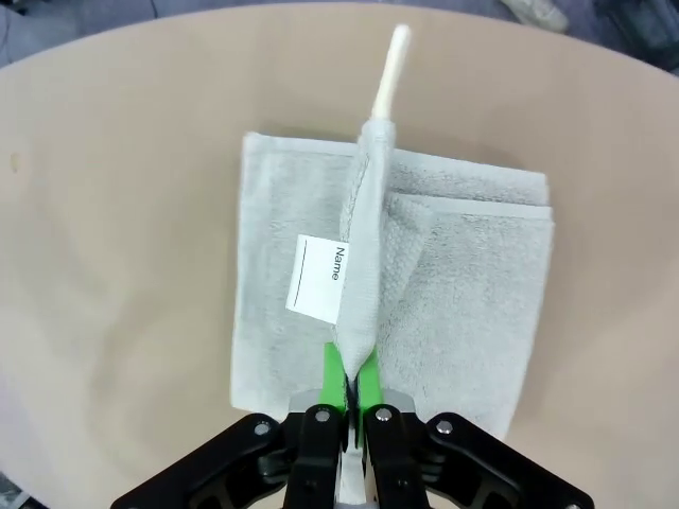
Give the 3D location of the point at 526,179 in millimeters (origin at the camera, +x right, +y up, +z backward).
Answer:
(105, 47, -198)

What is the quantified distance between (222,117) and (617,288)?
11.07 inches

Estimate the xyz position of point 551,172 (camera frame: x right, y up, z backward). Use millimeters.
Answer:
(125, 54, -202)

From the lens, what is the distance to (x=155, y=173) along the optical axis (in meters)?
0.238

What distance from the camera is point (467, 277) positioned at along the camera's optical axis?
0.629 feet

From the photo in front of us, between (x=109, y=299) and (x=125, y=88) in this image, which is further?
(x=109, y=299)

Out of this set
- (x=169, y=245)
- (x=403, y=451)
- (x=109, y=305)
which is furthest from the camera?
(x=109, y=305)

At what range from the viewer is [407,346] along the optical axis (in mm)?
203

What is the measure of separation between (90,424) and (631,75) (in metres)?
0.547

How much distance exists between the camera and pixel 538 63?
18.8 centimetres

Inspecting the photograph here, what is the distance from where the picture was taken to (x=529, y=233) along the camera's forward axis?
7.54 inches

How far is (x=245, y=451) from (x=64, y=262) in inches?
11.15

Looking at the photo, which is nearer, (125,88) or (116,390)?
(125,88)

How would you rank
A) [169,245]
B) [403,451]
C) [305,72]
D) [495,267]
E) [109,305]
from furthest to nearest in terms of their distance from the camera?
[109,305]
[169,245]
[305,72]
[495,267]
[403,451]

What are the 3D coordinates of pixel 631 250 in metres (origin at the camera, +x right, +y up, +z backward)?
(0.191, 0.008, -0.202)

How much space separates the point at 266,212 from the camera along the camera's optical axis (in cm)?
22.7

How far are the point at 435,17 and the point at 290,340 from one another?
0.218 m

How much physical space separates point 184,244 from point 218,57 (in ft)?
0.415

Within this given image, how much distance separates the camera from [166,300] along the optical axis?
0.258 metres

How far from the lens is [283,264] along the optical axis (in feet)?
0.755

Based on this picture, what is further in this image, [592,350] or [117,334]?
[117,334]

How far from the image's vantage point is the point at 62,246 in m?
0.266

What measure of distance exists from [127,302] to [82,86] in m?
0.178
